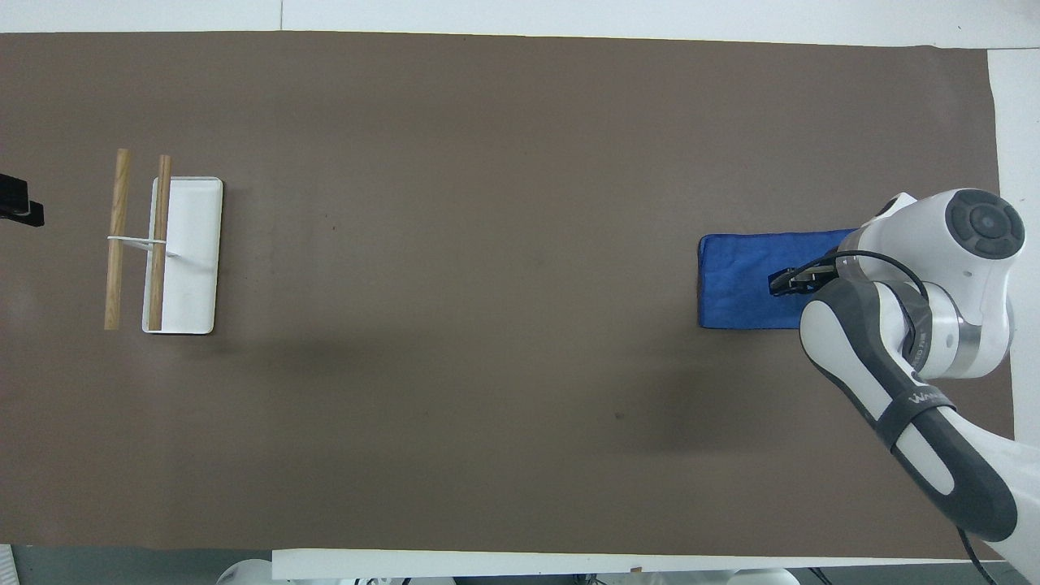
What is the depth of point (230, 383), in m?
0.837
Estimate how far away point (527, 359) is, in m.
0.845
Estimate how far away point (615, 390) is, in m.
0.842
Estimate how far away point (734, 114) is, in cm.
88.0
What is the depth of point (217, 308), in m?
0.841
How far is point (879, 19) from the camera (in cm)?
89.3
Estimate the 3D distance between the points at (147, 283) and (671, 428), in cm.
82.5
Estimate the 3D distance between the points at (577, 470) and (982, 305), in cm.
53.2
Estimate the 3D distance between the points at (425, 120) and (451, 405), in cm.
44.6
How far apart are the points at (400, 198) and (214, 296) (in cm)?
31.7
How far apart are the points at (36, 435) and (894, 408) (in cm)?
109.3
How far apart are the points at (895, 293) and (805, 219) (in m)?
0.377
